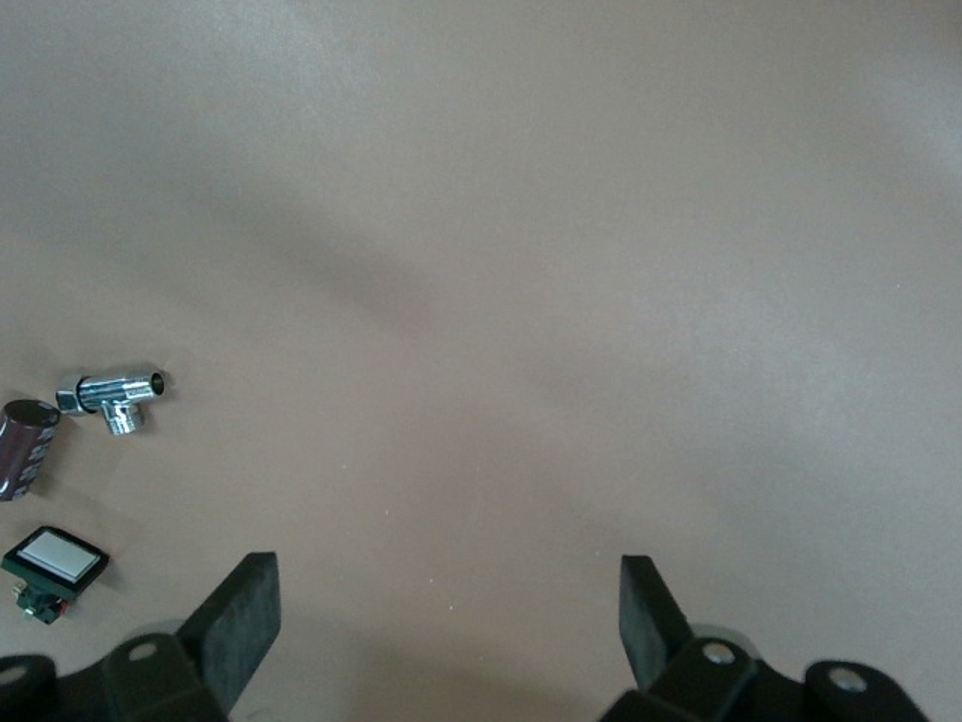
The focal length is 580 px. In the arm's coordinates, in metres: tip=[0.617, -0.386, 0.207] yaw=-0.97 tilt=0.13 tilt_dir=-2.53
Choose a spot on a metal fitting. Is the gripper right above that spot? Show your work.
Metal fitting: at (117, 394)
Where the gripper would land: (469, 392)
Gap right in the picture ≈ -0.215 m
Gap up in the picture ≈ 0.007 m
Picture right, in the arm's axes = (cos(yaw), sin(yaw)) = (cos(-0.97), sin(-0.97)) = (0.565, -0.825)
Picture up, in the arm's axes = (-sin(yaw), cos(yaw)) = (0.825, 0.565)
Move = gap right × picture right + gap up × picture up = -0.215 × (0.565, -0.825) + 0.007 × (0.825, 0.565) = (-0.116, 0.181) m
New position = tip + move = (0.617, -0.386) + (-0.116, 0.181) = (0.501, -0.205) m
Length of the move = √((-0.116)² + 0.181²) = 0.215 m
Lined up (within 0.02 m)? 0.215 ≥ 0.02, so no
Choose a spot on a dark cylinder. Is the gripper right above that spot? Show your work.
Dark cylinder: at (27, 421)
Where the gripper would land: (469, 392)
Gap right in the picture ≈ -0.273 m
Gap up in the picture ≈ -0.009 m
Picture right, in the arm's axes = (cos(yaw), sin(yaw)) = (cos(-0.97), sin(-0.97)) = (0.565, -0.825)
Picture up, in the arm's axes = (-sin(yaw), cos(yaw)) = (0.825, 0.565)
Move = gap right × picture right + gap up × picture up = -0.273 × (0.565, -0.825) + (-0.009) × (0.825, 0.565) = (-0.162, 0.220) m
New position = tip + move = (0.617, -0.386) + (-0.162, 0.220) = (0.455, -0.166) m
Length of the move = √((-0.162)² + 0.220²) = 0.273 m
Lined up (within 0.02 m)? 0.273 ≥ 0.02, so no
